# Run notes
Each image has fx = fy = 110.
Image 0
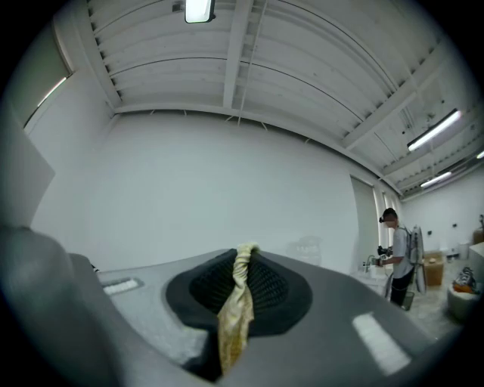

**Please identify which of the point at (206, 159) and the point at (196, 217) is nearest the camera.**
point at (196, 217)

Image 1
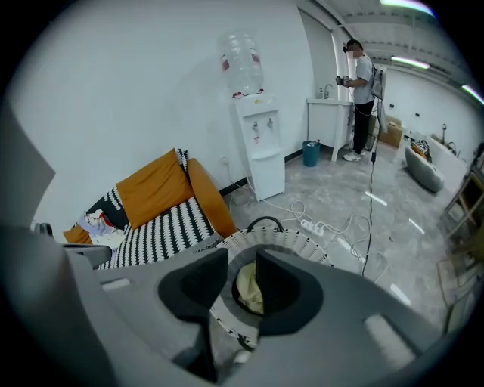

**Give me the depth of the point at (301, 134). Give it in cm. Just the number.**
139.5

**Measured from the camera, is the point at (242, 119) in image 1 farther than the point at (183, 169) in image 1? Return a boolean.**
False

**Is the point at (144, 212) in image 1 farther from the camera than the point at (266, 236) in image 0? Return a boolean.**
False

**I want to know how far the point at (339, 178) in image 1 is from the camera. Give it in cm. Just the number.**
105.2

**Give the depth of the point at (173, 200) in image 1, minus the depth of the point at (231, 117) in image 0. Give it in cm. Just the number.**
-71.5

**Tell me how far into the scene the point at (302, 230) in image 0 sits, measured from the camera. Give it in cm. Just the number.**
107.3

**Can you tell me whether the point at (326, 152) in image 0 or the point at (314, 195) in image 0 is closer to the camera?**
point at (314, 195) in image 0

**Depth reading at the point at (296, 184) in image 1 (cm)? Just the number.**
114.2

